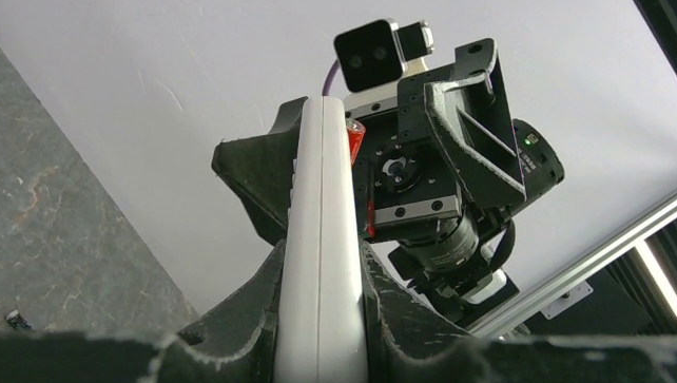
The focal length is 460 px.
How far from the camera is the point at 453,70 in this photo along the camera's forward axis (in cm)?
24.3

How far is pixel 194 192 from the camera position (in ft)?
2.59

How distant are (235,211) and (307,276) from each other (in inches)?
28.71

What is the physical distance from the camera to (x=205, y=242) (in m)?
0.80

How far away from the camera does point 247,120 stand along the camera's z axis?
0.79 m

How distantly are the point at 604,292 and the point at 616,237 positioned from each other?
0.526 ft

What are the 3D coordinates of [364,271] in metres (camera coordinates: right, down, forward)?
(0.006, 0.019, 0.107)

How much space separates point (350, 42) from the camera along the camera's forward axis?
1.007ft

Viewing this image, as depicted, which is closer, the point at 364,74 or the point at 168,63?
the point at 364,74

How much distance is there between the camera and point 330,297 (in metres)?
0.09

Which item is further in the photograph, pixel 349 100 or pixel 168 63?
pixel 168 63

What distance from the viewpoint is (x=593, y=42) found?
2.663ft

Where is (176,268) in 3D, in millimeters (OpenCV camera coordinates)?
(-287, 136, 798)

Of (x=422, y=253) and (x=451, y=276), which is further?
(x=451, y=276)

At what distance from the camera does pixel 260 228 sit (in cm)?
23.7

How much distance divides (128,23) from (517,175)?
75.2 centimetres

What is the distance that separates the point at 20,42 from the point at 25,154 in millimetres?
304

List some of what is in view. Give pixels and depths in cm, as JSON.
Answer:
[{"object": "small remote control", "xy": [320, 214], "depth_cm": 10.9}]
